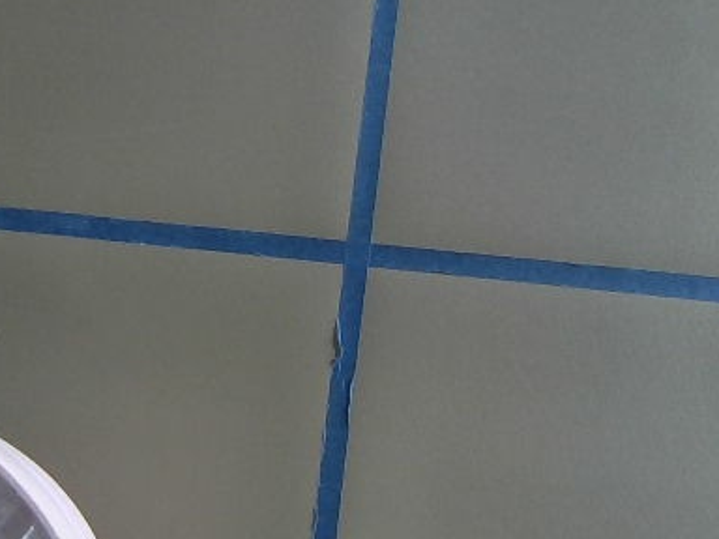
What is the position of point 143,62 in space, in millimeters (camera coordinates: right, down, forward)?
(-94, -90, 382)

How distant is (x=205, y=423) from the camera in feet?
1.191

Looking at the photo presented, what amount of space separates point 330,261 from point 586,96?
12.9 cm

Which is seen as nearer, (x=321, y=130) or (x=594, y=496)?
(x=594, y=496)

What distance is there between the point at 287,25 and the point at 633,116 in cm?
15.3

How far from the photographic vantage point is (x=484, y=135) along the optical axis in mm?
369

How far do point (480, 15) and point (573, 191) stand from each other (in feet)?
0.281

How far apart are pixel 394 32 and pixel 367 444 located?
176 mm

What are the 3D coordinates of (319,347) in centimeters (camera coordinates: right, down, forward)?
(-1.7, 3.3, 36.4)

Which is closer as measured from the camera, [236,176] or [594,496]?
[594,496]

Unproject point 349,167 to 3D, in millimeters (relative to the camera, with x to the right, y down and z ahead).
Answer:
(-4, -44, 371)

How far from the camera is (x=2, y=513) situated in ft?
1.025

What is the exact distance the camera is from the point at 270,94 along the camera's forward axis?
376 millimetres

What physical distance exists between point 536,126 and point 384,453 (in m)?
0.152

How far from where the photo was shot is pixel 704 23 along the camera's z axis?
0.367 m

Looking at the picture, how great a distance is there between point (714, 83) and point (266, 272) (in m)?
0.204

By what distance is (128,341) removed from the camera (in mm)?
369

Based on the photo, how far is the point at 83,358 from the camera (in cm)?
36.9

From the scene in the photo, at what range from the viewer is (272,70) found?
14.86 inches

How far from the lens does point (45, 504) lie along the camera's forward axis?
0.274 metres
